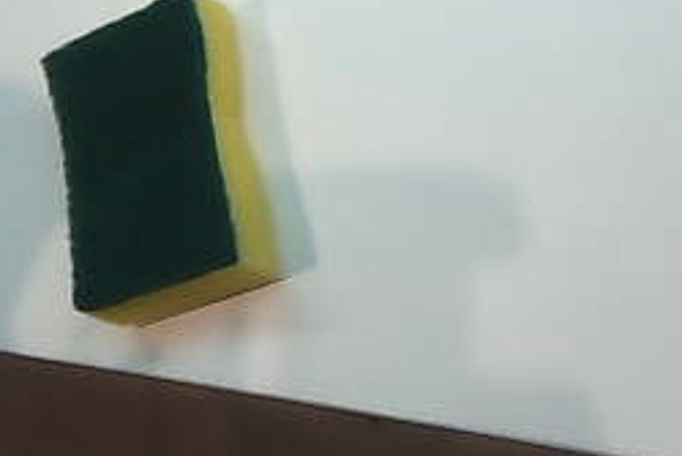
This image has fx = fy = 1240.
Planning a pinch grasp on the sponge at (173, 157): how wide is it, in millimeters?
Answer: To fit around the sponge at (173, 157), the fingers should spread 74 mm.
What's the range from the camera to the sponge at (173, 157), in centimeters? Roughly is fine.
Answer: The distance between the lens and the sponge at (173, 157) is 43 cm.
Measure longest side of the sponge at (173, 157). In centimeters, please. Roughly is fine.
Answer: A ruler laid along the sponge at (173, 157) would read about 11 cm.
